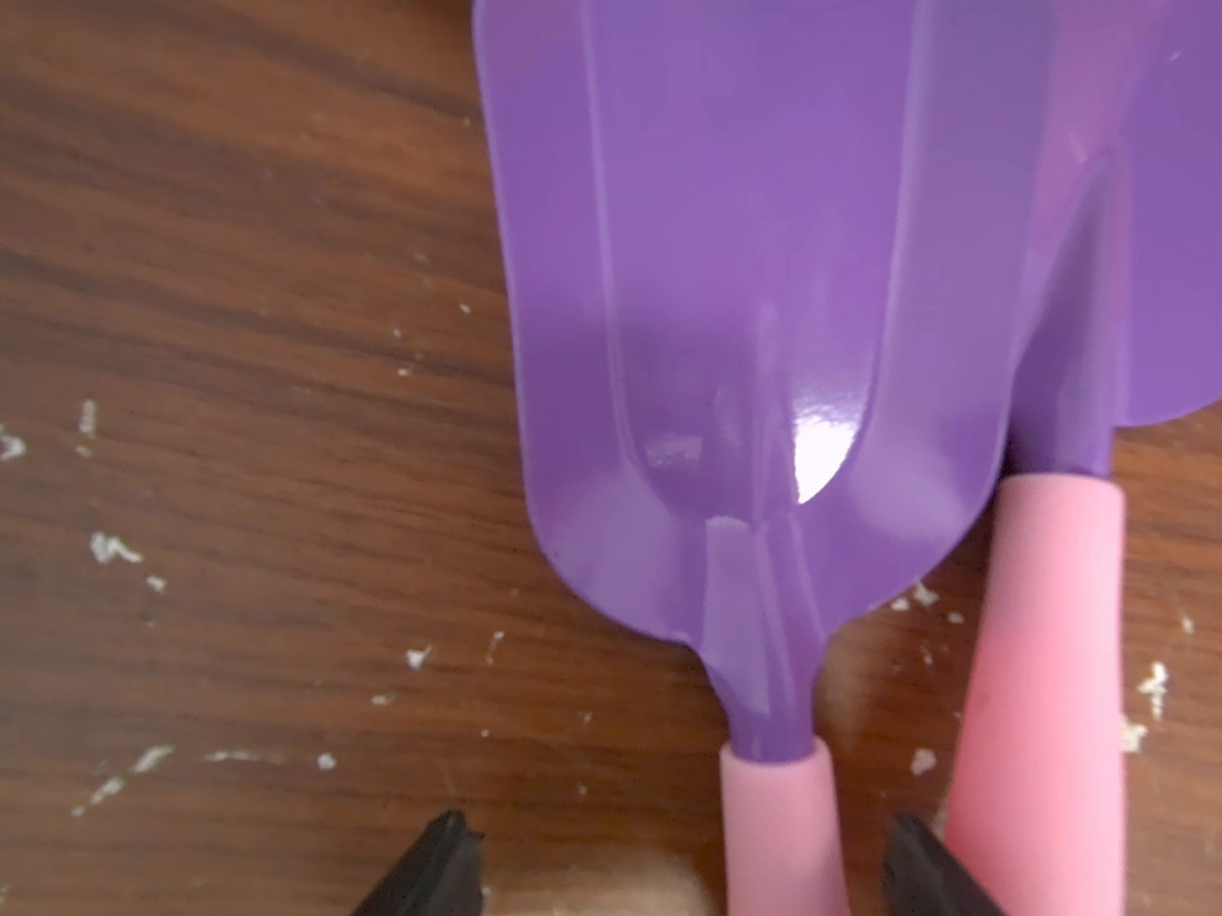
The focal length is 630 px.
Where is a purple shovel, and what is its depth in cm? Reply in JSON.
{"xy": [766, 116], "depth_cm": 8.3}
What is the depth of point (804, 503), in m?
0.097
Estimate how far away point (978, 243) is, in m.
0.086
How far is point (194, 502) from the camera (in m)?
0.092
